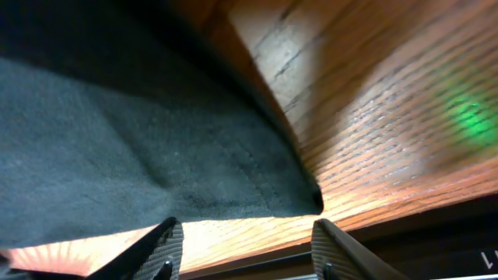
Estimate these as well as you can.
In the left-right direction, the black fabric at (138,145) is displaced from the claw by 0.033 m left.
